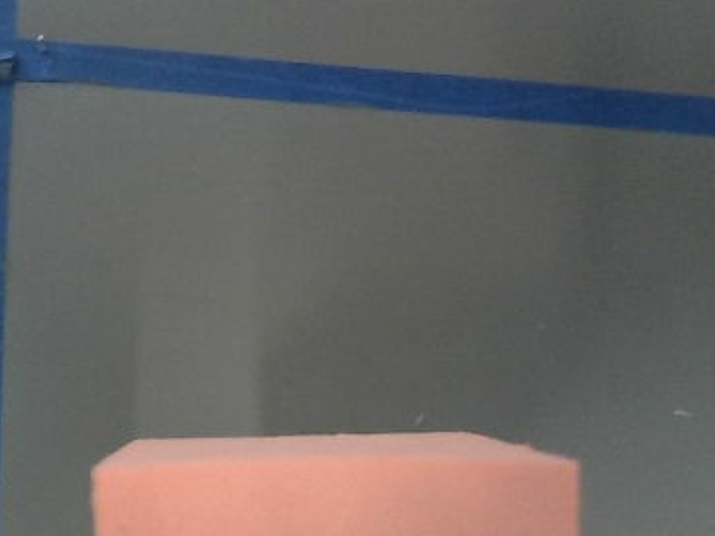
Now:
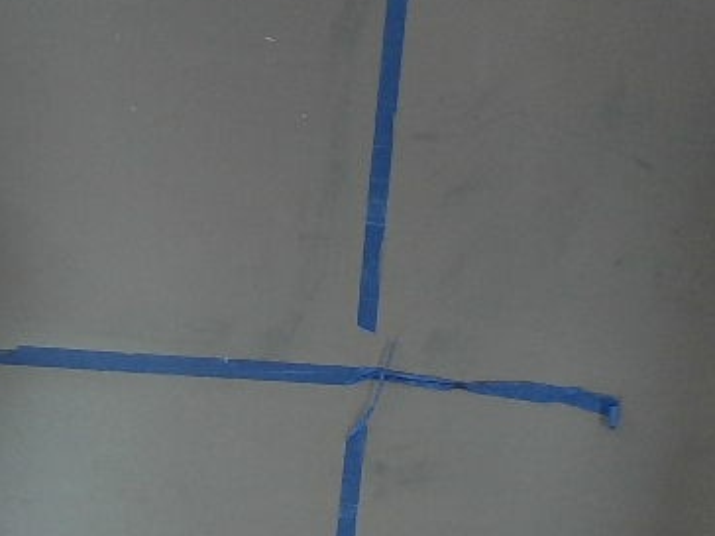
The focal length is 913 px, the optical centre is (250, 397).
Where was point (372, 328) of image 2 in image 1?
out of view
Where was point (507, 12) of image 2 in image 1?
out of view
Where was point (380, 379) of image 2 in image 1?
out of view
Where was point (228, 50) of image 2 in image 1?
[615, 430]
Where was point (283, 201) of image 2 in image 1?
out of view
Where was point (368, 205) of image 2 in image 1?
out of view
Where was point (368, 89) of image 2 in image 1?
out of view
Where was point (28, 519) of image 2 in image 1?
out of view
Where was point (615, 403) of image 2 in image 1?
out of view
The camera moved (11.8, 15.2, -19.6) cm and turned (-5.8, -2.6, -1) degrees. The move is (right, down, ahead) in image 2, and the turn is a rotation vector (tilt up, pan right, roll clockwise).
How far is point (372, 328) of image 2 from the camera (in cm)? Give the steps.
Same point in image 1: out of view, so can't triangulate
Depth ≈ 46.2 cm
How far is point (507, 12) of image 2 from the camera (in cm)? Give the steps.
Same point in image 1: out of view, so can't triangulate
Depth ≈ 43.5 cm
